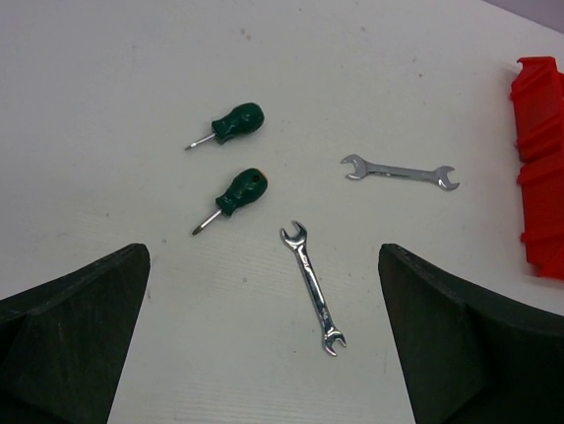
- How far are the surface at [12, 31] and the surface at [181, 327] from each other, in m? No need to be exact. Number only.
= 0.36
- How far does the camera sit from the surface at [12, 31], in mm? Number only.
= 402
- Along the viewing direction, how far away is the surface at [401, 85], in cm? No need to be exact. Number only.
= 54
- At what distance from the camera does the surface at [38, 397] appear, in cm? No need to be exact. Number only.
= 8
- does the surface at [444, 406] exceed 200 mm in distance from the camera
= Nope.
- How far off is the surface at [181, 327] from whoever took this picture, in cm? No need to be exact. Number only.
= 37
